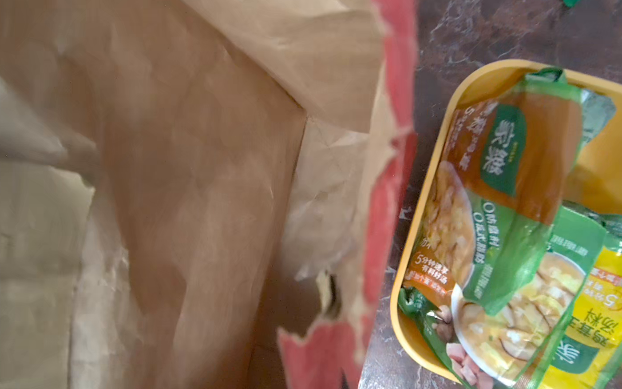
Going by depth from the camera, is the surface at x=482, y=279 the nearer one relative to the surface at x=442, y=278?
Yes
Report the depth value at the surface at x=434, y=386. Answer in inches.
11.7 inches
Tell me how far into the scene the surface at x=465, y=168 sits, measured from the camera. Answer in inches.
7.9 inches
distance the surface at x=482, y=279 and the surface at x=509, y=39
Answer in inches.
9.7 inches
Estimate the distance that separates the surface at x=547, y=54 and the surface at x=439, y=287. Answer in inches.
9.6 inches
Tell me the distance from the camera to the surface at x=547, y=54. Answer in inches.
11.7 inches
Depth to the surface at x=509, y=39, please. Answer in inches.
12.0 inches
